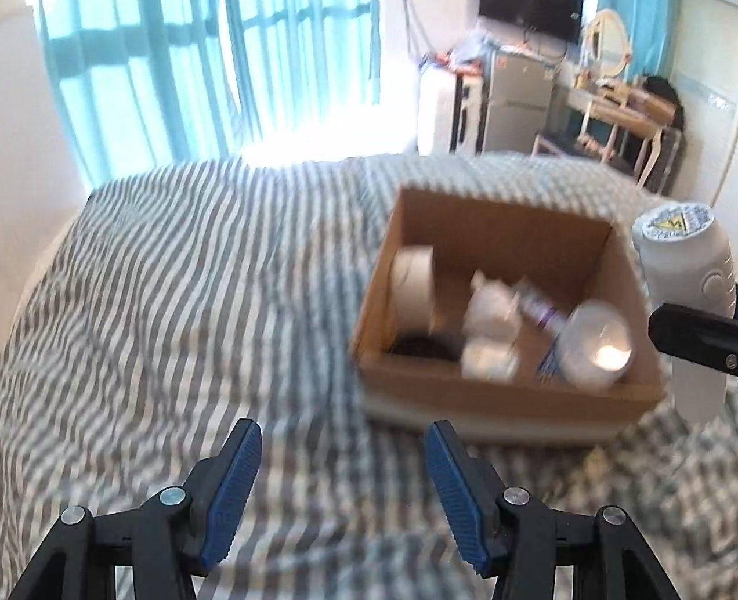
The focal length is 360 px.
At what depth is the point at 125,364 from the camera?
0.293 meters

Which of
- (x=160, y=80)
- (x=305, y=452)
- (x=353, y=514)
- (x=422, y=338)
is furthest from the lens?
(x=160, y=80)

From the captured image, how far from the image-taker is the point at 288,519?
20.6 centimetres

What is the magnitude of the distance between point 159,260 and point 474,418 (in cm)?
37.2

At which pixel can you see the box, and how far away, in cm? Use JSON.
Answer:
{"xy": [502, 403], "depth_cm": 19.5}

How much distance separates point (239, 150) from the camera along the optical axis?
205.1cm

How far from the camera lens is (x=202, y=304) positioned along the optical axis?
12.87 inches

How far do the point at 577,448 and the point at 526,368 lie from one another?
0.089m

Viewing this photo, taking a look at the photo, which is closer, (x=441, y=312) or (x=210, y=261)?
(x=441, y=312)

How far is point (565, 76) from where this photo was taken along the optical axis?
5.622ft

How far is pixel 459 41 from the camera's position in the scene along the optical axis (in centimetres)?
172.1

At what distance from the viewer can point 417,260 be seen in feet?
0.940

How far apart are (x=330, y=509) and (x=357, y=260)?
0.263 m

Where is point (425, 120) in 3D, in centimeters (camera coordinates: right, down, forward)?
(34.7, -106.5, 191.6)

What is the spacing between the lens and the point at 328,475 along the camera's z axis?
0.787 ft

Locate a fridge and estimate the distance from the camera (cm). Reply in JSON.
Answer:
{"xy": [519, 108], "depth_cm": 170.4}

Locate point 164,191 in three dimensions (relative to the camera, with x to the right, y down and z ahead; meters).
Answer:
(-0.331, -0.188, 0.503)

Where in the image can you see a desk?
(623, 112)

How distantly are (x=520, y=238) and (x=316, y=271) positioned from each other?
0.214 m

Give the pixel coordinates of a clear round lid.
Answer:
[596,345]

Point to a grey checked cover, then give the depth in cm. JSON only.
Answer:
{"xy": [153, 317], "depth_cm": 31.4}

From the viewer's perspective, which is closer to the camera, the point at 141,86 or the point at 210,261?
the point at 210,261

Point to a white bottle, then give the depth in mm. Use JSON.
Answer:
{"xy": [489, 310], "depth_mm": 295}
